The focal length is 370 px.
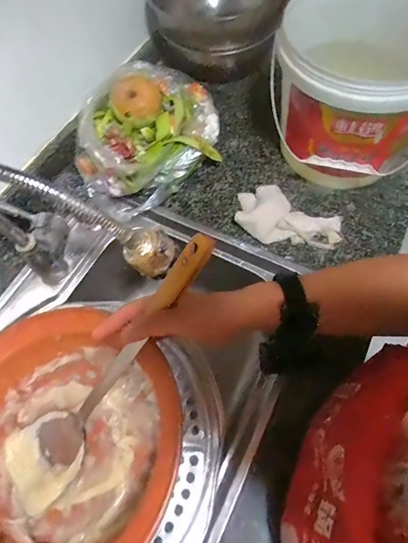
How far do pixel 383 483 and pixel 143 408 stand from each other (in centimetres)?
29.1

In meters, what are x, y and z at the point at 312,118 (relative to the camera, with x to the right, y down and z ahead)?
(0.147, -0.208, 0.484)

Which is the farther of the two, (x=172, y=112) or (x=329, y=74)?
(x=172, y=112)

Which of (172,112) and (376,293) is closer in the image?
(376,293)

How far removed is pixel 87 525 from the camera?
0.426 m

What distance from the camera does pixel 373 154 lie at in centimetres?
51.0

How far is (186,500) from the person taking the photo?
0.425 metres

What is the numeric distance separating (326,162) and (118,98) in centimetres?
33.9

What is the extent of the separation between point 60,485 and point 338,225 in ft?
1.622

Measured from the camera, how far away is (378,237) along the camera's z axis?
0.561 meters

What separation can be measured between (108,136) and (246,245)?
0.962 ft

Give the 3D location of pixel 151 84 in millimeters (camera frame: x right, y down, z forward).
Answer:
(-84, -299, 578)

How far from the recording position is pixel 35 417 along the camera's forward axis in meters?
0.497

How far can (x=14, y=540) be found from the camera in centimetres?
41.1

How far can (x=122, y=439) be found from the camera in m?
0.461

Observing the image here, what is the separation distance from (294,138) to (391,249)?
0.226 meters

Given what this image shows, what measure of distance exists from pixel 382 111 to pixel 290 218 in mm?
199

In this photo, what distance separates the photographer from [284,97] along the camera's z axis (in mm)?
530

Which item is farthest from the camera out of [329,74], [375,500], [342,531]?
[329,74]

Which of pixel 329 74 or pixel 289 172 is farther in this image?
pixel 289 172

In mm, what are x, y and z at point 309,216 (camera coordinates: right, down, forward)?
(168, -88, 577)

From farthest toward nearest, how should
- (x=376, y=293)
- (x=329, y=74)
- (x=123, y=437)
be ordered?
(x=123, y=437)
(x=329, y=74)
(x=376, y=293)

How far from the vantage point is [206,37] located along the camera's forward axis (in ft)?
2.202
